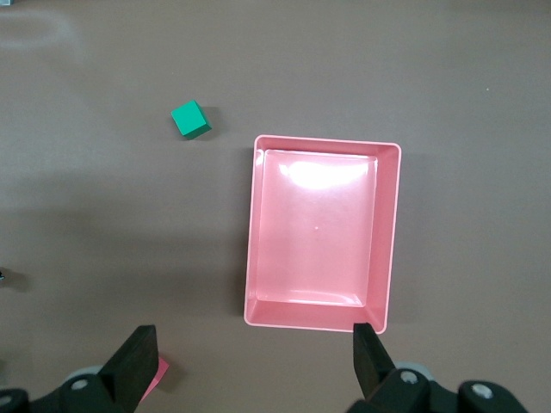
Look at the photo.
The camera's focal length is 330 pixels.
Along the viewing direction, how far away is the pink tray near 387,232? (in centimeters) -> Its depth is about 57.4 centimeters.
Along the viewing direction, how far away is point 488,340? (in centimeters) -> Its depth is about 65.2 centimeters.
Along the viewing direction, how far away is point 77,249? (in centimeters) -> Its depth is about 66.5 centimeters.
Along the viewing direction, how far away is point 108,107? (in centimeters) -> Its depth is about 64.6 centimeters.
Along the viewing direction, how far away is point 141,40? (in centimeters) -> Its depth is about 63.7 centimeters.
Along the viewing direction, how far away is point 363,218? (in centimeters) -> Its depth is about 64.5 centimeters.
